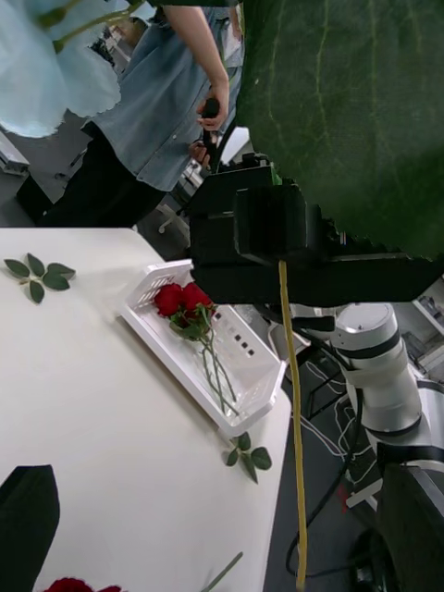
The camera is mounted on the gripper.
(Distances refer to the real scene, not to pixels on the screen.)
[INFO] pixel (x=282, y=523)–pixel (x=402, y=572) distance: 219.8 centimetres.
[INFO] pixel (x=169, y=393)–pixel (x=274, y=335) distance: 137.7 centimetres.
[INFO] pixel (x=76, y=565)–pixel (x=157, y=560) distance: 10.9 centimetres.
[INFO] larger camera distance pixel (x=17, y=145) or pixel (x=169, y=393): Pixel (x=17, y=145).
[INFO] pixel (x=274, y=335) distance from viewpoint: 200.6 centimetres.
[INFO] pixel (x=402, y=572) depth estimate: 9.1 centimetres.
[INFO] camera range to pixel (x=282, y=523): 193.8 centimetres.
